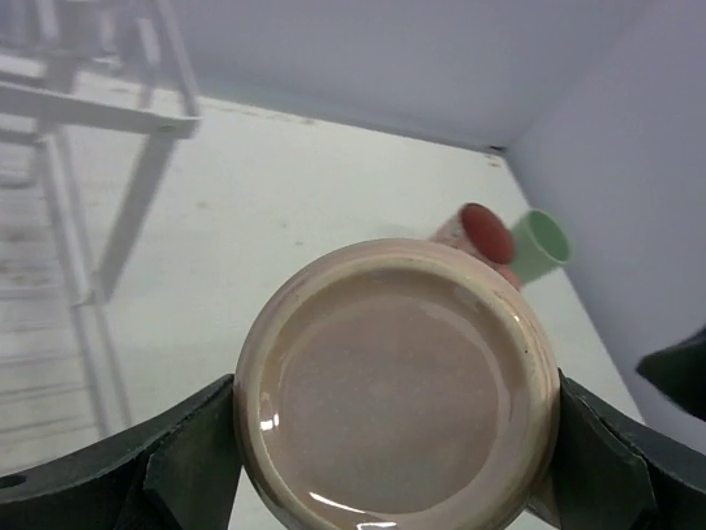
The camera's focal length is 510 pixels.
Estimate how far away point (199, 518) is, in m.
0.120
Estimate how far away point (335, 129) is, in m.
0.714
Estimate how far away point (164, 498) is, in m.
0.102
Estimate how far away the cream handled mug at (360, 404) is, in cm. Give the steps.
True span: about 7.9 cm
Endpoints: (236, 404), (555, 404)
Span in pixels = 555 - 236 = 319 px
Depth = focal length * true span / span in pixels = 510 * 7.9 / 319 = 12.6 cm
